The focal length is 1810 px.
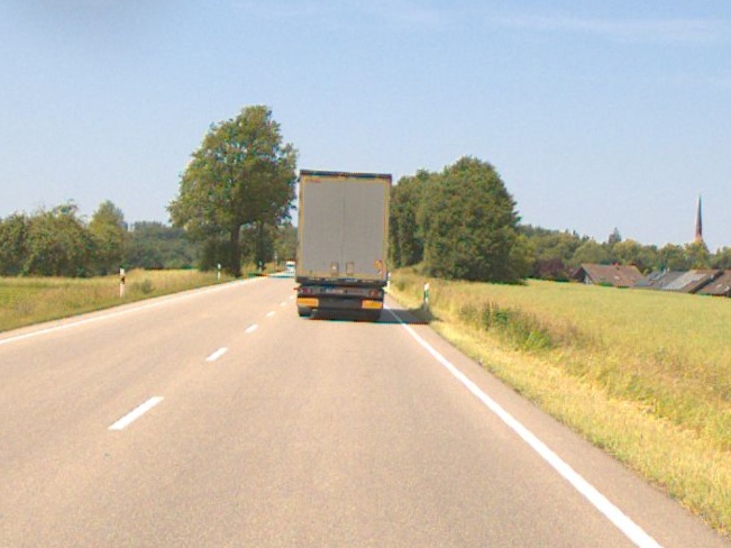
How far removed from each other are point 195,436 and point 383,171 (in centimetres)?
3396

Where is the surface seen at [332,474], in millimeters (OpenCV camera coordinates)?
(-243, 1407, 13409)

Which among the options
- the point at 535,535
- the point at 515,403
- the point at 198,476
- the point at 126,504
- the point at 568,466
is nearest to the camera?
the point at 535,535

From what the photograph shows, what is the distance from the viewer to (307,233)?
163 ft

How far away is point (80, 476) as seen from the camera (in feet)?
42.4

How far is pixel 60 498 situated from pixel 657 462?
4.98 m

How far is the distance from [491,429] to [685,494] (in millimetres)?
5035

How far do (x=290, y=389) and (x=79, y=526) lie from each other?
39.2ft

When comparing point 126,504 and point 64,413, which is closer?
point 126,504

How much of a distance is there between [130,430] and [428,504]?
17.6 ft

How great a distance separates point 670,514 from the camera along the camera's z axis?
11.4 m

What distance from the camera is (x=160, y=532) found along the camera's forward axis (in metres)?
10.5

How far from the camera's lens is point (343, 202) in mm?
49662

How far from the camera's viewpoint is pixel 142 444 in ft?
50.7

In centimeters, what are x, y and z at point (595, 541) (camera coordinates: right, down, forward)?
(132, 146, 1037)

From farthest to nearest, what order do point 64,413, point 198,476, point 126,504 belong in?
point 64,413
point 198,476
point 126,504

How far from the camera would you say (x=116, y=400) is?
66.2 feet

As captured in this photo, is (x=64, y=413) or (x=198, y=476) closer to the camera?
(x=198, y=476)

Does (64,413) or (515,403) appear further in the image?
(515,403)

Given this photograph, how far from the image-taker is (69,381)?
22804 mm

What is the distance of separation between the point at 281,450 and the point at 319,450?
327 millimetres

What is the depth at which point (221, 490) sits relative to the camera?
12.4 metres

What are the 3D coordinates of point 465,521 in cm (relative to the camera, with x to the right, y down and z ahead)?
(61, 144, 1109)
